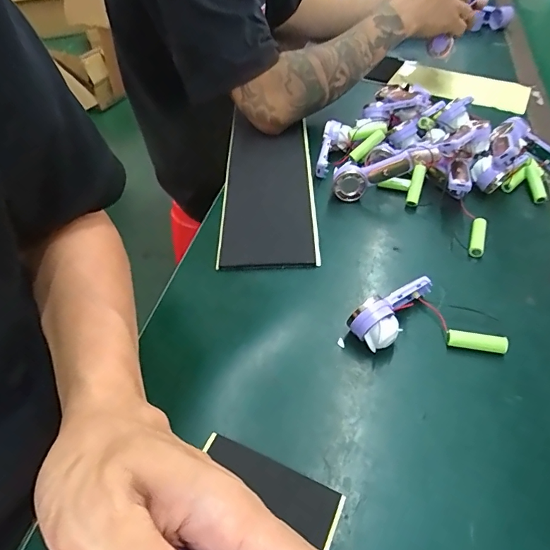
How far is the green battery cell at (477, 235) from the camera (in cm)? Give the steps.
Opposite edges: (480, 217), (475, 258)
Physical span ≈ 4.5 cm
Span in the image = √((480 - 475)² + (258 - 217)²) = 41 px
Focal length ≈ 420 px
Distance = focal length × physical span / span in the image = 420 × 4.5 / 41 = 46.1 cm
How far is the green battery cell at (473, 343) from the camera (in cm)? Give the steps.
Opposite edges: (446, 337), (508, 346)
Physical span ≈ 5.6 cm
Span in the image = √((508 - 446)² + (346 - 337)²) = 63 px
Distance = focal length × physical span / span in the image = 420 × 5.6 / 63 = 37.3 cm
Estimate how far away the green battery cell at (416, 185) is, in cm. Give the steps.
Opposite edges: (421, 164), (410, 207)
Physical span ≈ 5.2 cm
Span in the image = √((421 - 410)² + (207 - 164)²) = 44 px
Distance = focal length × physical span / span in the image = 420 × 5.2 / 44 = 49.6 cm
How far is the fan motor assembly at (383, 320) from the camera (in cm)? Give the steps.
Opposite edges: (428, 277), (366, 345)
Physical span ≈ 8.3 cm
Span in the image = √((428 - 366)² + (345 - 277)²) = 92 px
Distance = focal length × physical span / span in the image = 420 × 8.3 / 92 = 37.9 cm
